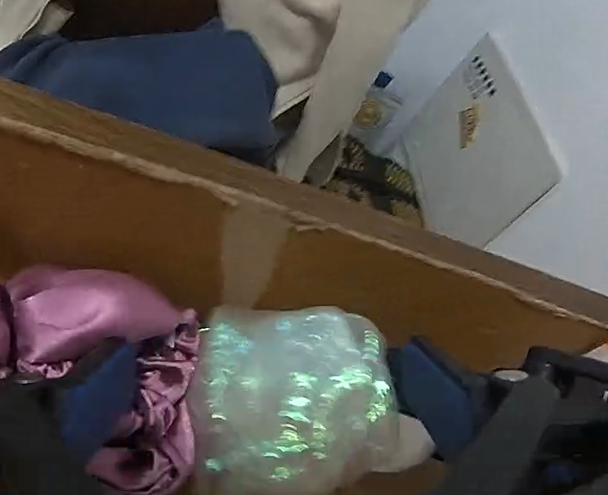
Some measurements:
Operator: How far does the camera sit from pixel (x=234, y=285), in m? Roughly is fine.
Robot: 0.19
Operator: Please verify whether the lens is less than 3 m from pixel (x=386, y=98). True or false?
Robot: True.
